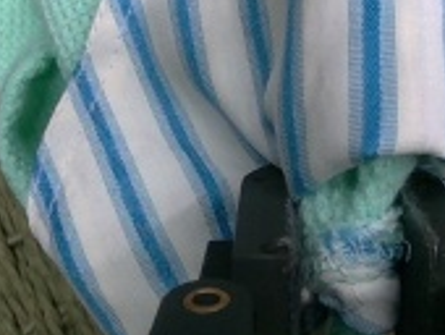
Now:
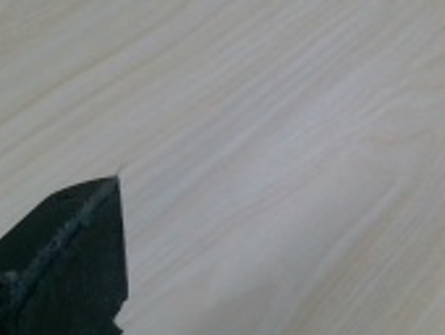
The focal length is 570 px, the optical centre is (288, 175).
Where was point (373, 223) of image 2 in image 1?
out of view
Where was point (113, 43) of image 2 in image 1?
out of view
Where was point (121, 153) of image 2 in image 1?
out of view
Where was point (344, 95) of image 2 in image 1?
out of view
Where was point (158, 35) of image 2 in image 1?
out of view
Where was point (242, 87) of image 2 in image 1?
out of view
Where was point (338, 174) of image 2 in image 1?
out of view
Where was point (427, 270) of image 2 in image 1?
out of view
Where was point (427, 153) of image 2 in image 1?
out of view
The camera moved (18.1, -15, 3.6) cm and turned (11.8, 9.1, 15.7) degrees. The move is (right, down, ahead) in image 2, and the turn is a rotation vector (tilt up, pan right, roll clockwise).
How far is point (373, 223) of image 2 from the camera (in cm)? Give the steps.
Same point in image 1: out of view, so can't triangulate
Depth by eye ~ 23.6 cm
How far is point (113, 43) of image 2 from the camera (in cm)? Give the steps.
Same point in image 1: out of view, so can't triangulate
Depth by eye ~ 26.8 cm
